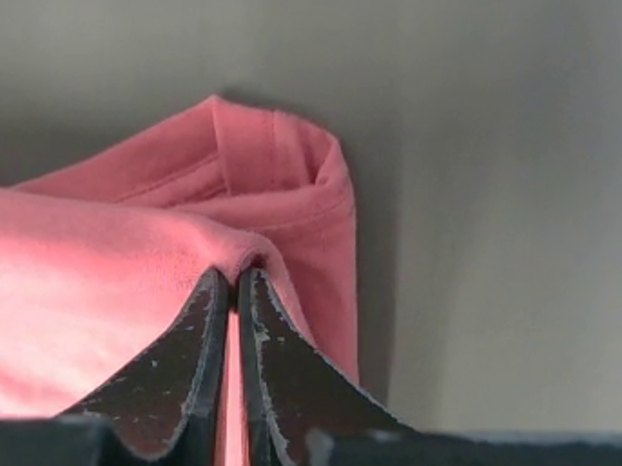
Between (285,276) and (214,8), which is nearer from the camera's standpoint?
(285,276)

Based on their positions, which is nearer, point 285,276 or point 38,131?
point 285,276

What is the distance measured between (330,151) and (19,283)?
0.098 meters

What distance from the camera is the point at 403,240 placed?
199 millimetres

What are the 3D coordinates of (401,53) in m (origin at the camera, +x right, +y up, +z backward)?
(0.023, 0.047, -0.186)

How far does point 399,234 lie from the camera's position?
200 millimetres

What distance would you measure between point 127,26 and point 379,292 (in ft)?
0.377

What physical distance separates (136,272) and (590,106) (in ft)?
0.378

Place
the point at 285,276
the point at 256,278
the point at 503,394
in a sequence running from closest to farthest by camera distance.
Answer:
the point at 256,278 → the point at 285,276 → the point at 503,394

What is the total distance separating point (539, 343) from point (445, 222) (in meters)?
0.039

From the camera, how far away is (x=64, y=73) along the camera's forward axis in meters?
0.237

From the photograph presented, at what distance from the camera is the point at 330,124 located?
0.655 ft

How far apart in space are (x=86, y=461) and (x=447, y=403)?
0.183 m

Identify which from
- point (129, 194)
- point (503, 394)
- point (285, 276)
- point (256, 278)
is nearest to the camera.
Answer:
point (256, 278)

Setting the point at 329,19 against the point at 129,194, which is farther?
the point at 129,194

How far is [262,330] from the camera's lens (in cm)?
10.9

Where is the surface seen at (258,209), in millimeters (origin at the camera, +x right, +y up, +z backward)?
(-15, 7, -193)

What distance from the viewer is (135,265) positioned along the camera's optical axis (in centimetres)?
17.2

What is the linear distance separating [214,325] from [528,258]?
0.103 meters

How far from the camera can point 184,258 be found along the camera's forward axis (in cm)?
16.3

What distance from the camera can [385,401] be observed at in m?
0.216

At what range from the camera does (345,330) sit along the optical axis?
0.205 meters

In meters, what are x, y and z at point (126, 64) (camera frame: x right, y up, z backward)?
(-0.060, 0.055, -0.224)
